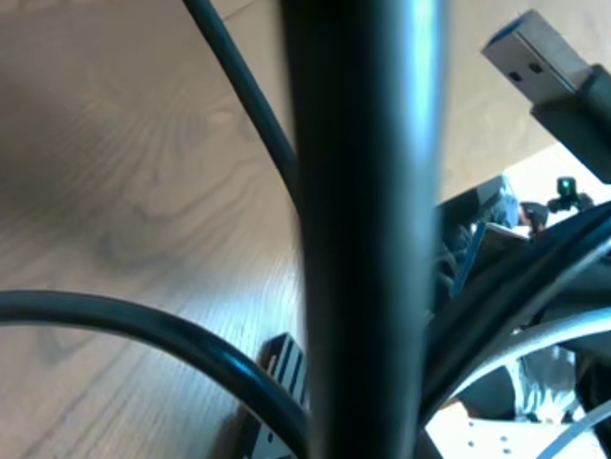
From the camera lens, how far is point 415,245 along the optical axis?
2.09 inches

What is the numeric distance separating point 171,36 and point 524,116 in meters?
0.515

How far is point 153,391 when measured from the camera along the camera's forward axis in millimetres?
432

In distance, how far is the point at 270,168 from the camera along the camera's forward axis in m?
0.825

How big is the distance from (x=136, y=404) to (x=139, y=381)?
1.9 cm

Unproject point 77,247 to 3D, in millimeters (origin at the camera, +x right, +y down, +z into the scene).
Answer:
(-170, 14, 434)

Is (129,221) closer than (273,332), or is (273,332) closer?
(129,221)

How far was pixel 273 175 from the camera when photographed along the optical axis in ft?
2.684

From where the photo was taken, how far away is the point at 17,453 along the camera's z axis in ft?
1.062

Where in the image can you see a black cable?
[355, 206]

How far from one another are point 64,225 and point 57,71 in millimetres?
156

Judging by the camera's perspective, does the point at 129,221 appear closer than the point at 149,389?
No

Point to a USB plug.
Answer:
(556,69)

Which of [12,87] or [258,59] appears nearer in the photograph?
[12,87]

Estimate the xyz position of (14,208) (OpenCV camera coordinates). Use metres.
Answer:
(-0.198, -0.014, 0.400)

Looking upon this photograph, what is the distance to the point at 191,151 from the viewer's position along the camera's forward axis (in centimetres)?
64.6

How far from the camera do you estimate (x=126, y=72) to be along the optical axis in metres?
0.601

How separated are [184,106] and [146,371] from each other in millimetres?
352

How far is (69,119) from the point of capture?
19.29 inches
